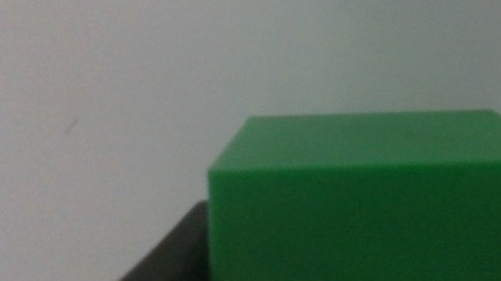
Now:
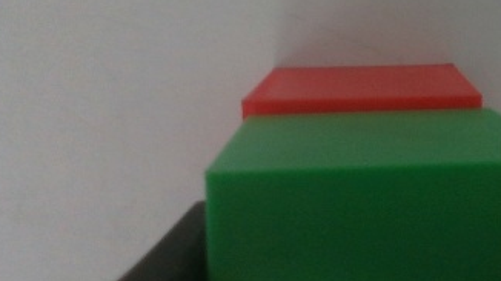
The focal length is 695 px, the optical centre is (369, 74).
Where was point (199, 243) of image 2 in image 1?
on the gripper
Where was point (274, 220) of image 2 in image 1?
moved
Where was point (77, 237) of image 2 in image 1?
out of view
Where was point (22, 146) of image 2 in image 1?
out of view
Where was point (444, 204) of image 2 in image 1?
moved
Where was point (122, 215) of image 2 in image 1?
out of view
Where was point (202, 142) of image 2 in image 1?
out of view
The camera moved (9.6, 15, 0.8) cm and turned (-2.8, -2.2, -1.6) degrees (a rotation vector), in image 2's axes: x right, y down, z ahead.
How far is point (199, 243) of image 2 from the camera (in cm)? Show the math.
In image 1: it moves with the camera, so can't triangulate
Depth ~ 10.0 cm
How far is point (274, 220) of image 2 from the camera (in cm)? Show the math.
In image 1: it moved, so can't triangulate
Depth ~ 8.8 cm
